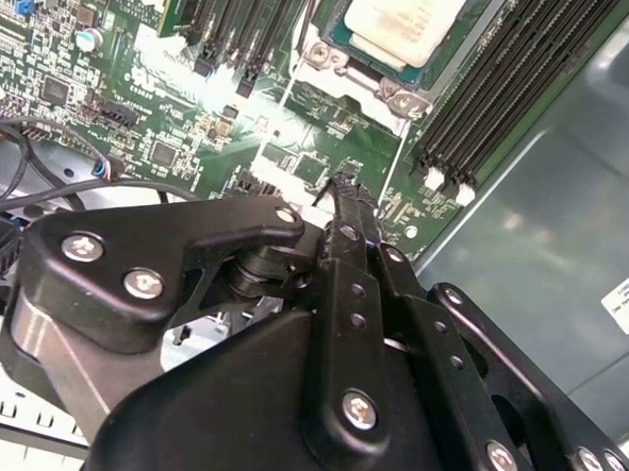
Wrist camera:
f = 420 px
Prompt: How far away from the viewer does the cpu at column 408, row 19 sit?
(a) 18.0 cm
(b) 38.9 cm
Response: (a) 18.0 cm

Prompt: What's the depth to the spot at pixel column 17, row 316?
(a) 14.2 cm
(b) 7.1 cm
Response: (b) 7.1 cm

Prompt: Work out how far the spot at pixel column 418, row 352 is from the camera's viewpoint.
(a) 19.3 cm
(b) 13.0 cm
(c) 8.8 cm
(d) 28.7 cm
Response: (c) 8.8 cm

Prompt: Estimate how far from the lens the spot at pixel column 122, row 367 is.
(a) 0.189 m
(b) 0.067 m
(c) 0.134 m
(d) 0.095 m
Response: (b) 0.067 m

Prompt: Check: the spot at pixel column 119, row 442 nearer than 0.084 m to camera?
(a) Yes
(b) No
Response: (a) Yes

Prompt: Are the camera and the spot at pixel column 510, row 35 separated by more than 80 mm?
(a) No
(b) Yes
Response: (b) Yes

